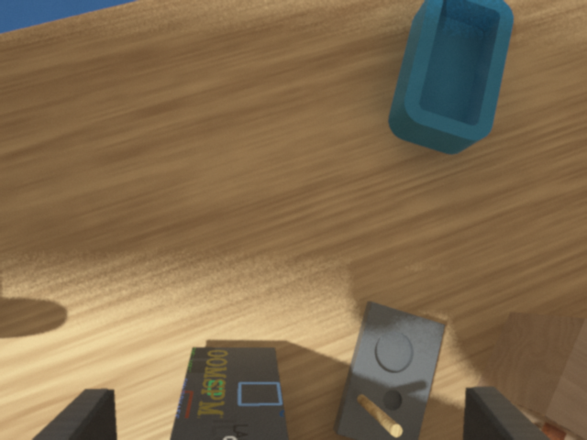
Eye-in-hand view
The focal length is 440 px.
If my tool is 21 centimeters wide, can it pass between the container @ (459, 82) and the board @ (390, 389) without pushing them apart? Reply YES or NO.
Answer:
NO
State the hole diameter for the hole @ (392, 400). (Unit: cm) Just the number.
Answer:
1
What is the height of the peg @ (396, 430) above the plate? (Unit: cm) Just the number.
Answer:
5
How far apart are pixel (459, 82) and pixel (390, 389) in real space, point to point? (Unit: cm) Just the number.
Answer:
19
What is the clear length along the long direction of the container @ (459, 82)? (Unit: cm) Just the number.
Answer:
8
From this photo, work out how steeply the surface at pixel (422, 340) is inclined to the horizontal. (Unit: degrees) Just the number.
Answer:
0
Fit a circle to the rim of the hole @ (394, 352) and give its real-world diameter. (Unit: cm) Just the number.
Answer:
2
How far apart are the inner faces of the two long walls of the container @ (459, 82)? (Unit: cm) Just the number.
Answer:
4
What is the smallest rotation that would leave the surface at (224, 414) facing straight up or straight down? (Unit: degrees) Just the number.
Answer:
71
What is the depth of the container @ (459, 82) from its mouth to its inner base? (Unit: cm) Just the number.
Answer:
2
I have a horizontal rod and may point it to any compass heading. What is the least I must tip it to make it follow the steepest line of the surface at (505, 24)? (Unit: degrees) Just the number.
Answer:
0
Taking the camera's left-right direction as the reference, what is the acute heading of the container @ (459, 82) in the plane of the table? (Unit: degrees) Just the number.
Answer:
75
